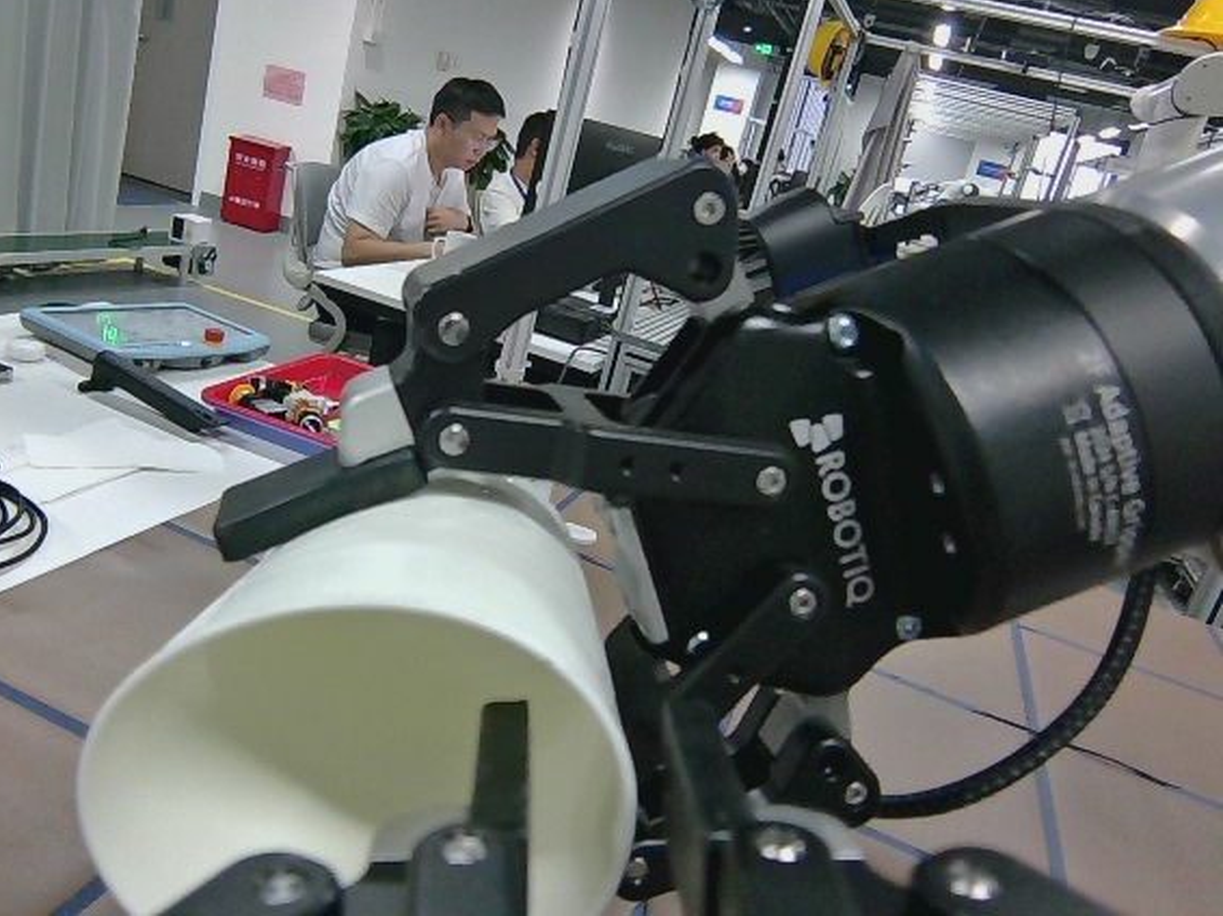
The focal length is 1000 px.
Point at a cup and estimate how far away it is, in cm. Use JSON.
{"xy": [303, 722], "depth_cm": 15.8}
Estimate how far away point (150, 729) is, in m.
0.153
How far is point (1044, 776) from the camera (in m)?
0.786
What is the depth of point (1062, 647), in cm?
103.3
